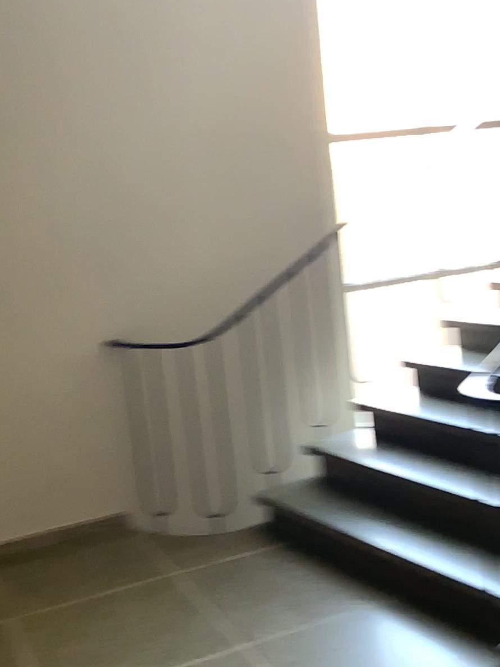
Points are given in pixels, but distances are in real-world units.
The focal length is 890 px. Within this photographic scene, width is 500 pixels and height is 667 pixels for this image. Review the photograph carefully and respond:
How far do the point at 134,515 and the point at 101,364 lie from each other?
771 millimetres

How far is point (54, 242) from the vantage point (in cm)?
416

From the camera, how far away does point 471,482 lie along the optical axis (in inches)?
141

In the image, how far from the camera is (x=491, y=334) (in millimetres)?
4888

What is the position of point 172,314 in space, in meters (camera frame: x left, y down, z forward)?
(0.38, -0.10, 4.44)

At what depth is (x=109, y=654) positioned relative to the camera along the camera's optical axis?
3.12 meters

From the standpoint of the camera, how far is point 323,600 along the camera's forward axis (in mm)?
3410

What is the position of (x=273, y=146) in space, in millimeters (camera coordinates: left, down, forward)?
(-121, -963, 4578)

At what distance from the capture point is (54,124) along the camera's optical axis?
13.5 feet

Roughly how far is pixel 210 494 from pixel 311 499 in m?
0.51

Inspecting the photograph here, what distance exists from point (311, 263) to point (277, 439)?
948 millimetres

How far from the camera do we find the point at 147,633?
3.26 metres

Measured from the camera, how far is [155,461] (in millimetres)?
4389

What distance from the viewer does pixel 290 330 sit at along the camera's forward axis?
15.4 feet

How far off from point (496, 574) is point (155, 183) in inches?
93.8

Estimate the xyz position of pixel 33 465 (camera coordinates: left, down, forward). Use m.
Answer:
(1.01, 0.62, 4.22)
